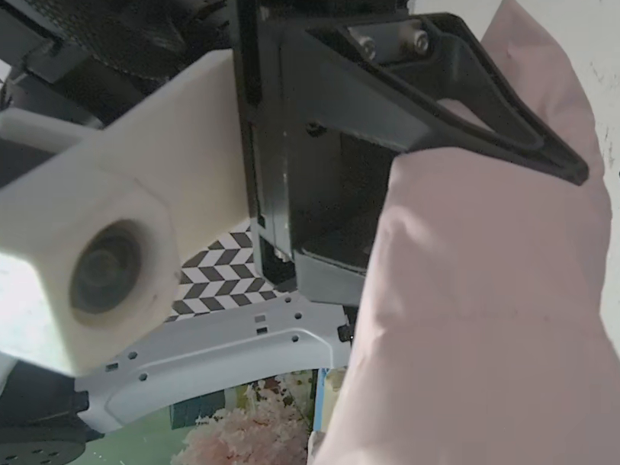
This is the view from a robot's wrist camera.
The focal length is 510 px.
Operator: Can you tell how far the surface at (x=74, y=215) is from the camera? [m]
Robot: 0.108 m
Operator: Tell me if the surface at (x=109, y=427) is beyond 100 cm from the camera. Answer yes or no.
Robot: No
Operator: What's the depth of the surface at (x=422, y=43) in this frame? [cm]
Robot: 13.8 cm
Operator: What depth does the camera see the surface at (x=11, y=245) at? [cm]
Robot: 10.4 cm
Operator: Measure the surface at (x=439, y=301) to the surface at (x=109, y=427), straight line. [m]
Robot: 0.354 m
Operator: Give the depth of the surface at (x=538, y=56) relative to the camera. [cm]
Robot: 14.2 cm
